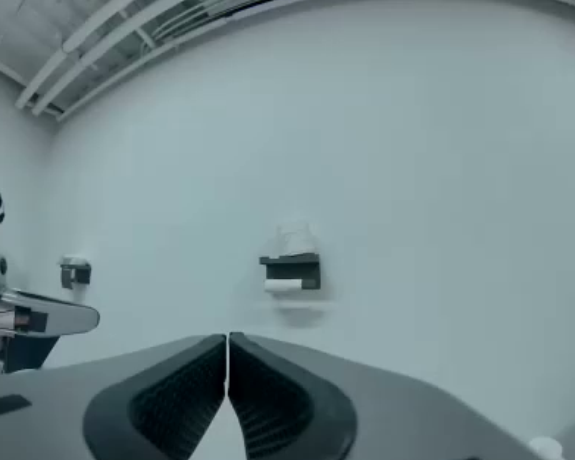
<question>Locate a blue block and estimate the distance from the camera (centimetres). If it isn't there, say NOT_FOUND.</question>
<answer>NOT_FOUND</answer>
<question>Is the holder at pixel (291, 272) less than 30 cm away from where the picture was taken? If it isn't there, say NOT_FOUND.</question>
<answer>no</answer>
